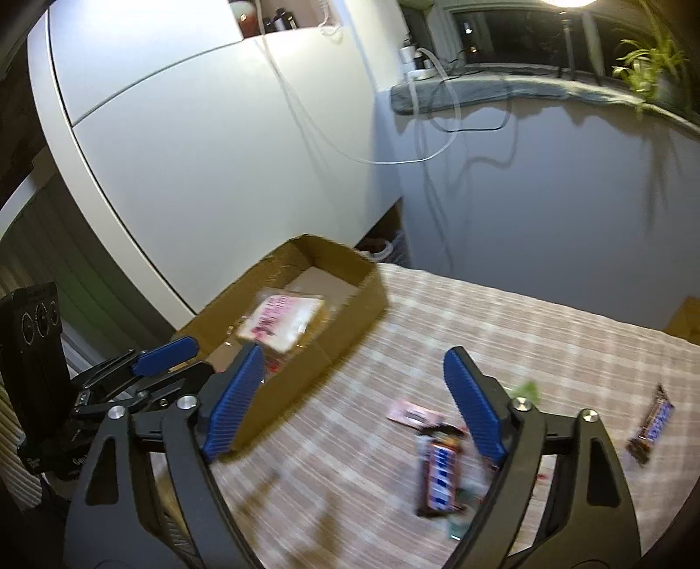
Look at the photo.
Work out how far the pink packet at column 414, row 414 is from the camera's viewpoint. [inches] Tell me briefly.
The pink packet at column 414, row 414 appears at a camera distance of 9 in.

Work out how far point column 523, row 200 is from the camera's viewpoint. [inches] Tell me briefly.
Point column 523, row 200 appears at a camera distance of 21 in.

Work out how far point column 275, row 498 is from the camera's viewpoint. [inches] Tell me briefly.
Point column 275, row 498 appears at a camera distance of 7 in.

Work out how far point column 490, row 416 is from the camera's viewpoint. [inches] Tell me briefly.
Point column 490, row 416 appears at a camera distance of 3 in.

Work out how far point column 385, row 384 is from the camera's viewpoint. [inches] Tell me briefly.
Point column 385, row 384 appears at a camera distance of 10 in.

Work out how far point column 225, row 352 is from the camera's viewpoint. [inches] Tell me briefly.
Point column 225, row 352 appears at a camera distance of 13 in.

